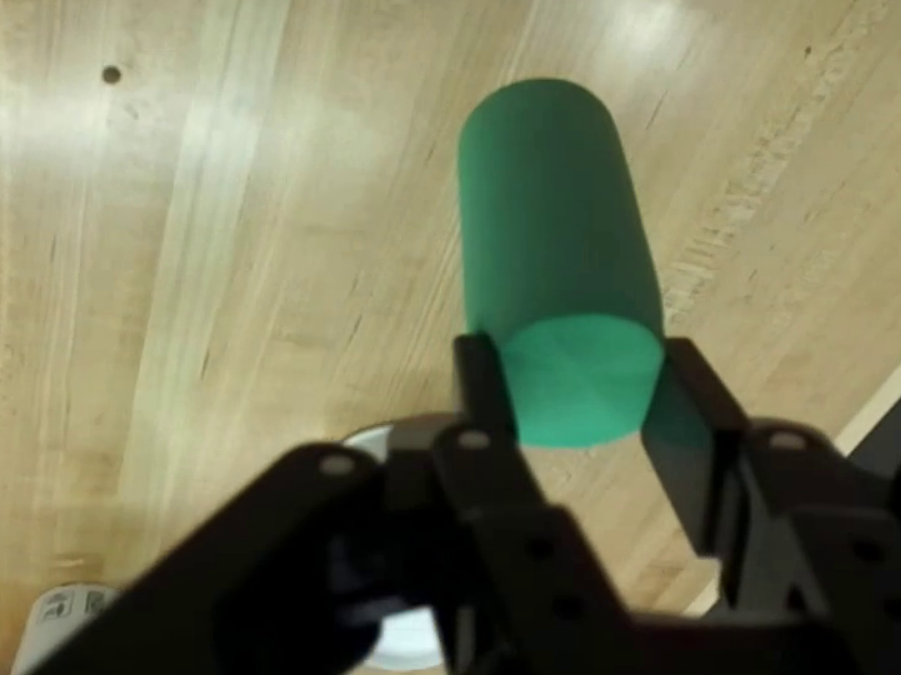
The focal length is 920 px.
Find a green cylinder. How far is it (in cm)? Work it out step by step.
Position in the image: (560, 279)
Endpoints: (463, 282), (647, 245)
Apparent span = sqrt((647 - 463)^2 + (282 - 245)^2) = 188 px
True span ≈ 3.6 cm
Depth = focal length * true span / apparent span = 920 * 3.6 / 188 = 17.6 cm
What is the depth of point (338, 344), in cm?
41.7
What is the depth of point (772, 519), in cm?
11.0
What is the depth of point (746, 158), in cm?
37.3
